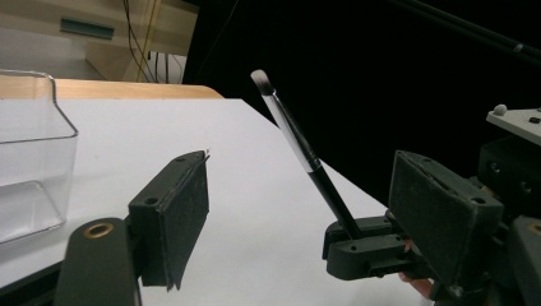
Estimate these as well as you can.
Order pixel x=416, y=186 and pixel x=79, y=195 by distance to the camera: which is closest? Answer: pixel x=416, y=186
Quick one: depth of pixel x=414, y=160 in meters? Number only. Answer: 0.088
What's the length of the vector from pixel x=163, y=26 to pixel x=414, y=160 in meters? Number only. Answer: 1.727
